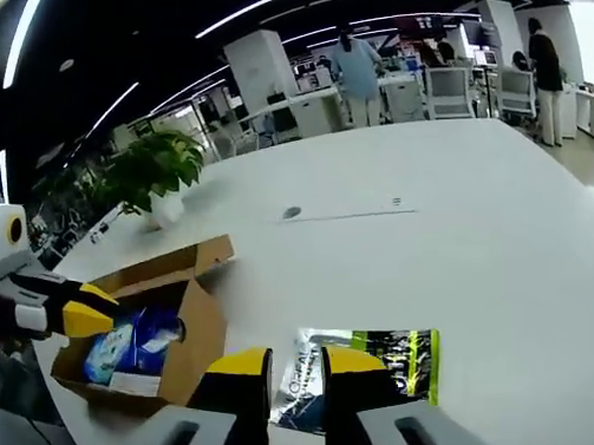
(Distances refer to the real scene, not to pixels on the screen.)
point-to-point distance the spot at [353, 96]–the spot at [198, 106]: 4.79 m
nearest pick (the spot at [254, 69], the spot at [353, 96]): the spot at [353, 96]
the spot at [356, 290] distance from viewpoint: 0.30 m
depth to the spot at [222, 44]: 4.36 m
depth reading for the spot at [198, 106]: 5.59 m
